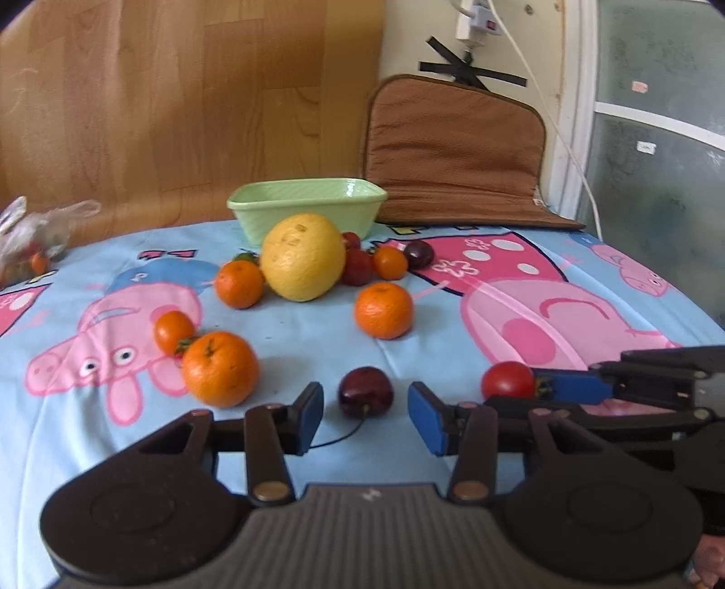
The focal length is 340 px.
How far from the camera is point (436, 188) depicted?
0.557 metres

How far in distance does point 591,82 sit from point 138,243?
2.754 ft

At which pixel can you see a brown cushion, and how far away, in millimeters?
(456, 154), 535 millimeters

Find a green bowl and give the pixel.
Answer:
[307, 206]

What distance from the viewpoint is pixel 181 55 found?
1.082 ft

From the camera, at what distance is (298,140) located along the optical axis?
1.568ft

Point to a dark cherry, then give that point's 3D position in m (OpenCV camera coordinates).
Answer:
(365,392), at (-0.002, 0.037, 0.153)

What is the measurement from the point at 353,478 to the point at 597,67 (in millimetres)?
778

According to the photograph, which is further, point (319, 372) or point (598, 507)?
point (319, 372)

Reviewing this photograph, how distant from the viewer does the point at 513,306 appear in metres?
0.259

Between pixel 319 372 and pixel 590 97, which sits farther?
pixel 590 97

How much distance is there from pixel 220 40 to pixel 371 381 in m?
0.511

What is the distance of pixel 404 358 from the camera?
204mm

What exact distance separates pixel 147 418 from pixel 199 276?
16.9 cm

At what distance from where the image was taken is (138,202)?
44.2cm

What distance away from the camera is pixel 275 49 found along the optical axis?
1.203ft

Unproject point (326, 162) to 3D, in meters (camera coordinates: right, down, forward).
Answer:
(-0.072, -0.244, 0.513)

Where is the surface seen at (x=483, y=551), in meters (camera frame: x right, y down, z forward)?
(0.019, 0.039, 0.043)

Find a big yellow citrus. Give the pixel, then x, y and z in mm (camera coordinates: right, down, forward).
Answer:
(303,256), at (-46, -38, 225)

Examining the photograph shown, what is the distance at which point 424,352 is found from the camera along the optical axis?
0.209 meters

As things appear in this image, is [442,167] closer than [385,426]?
No
